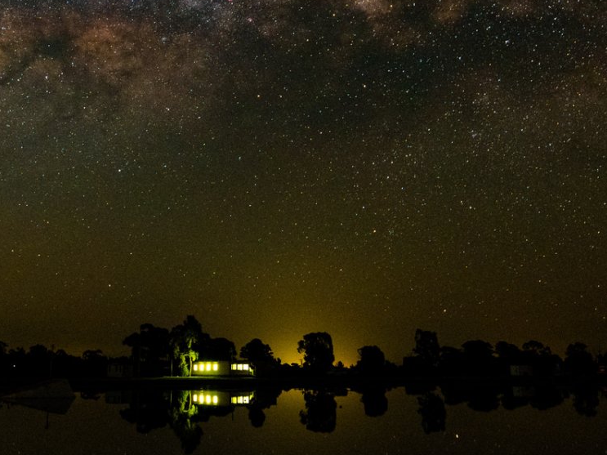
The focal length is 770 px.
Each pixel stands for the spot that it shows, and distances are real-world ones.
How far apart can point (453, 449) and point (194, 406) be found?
2857cm

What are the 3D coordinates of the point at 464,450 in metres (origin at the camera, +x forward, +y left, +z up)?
(34.81, -6.65, -9.41)

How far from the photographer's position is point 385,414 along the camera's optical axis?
2172 inches

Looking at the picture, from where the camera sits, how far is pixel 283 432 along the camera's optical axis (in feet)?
137

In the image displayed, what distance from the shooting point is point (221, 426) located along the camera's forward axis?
4390 centimetres

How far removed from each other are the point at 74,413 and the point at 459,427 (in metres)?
23.8

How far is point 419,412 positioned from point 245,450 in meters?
26.6

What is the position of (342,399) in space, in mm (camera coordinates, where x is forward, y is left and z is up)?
(75082, -3345, -15995)

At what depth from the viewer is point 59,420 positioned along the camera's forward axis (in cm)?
4486

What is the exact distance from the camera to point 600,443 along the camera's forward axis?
3842cm

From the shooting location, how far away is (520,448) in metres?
36.1

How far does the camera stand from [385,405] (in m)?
65.4

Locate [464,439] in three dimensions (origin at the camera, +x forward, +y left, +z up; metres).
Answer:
(39.32, -7.52, -10.09)

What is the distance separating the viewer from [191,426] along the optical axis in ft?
140

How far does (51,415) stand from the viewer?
47.8 m
